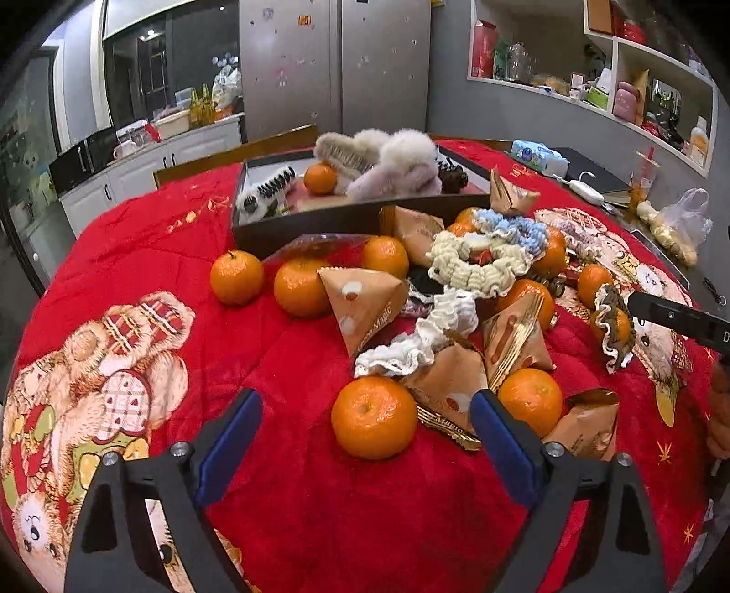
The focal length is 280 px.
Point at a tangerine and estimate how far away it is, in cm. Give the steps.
Position in the image: (300, 293)
Edge pixels: (301, 257), (302, 317)
Span in pixels = sqrt((302 - 301)^2 + (317 - 257)^2) = 60 px
Physical span ≈ 3.9 cm
Distance = focal length * physical span / span in pixels = 280 * 3.9 / 60 = 18.2 cm
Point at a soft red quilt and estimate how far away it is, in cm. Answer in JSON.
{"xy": [132, 355], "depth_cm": 15.2}
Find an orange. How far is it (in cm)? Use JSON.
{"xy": [373, 417], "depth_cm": 11.0}
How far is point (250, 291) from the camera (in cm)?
18.5
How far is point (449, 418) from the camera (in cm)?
12.4
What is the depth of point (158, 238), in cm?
26.4
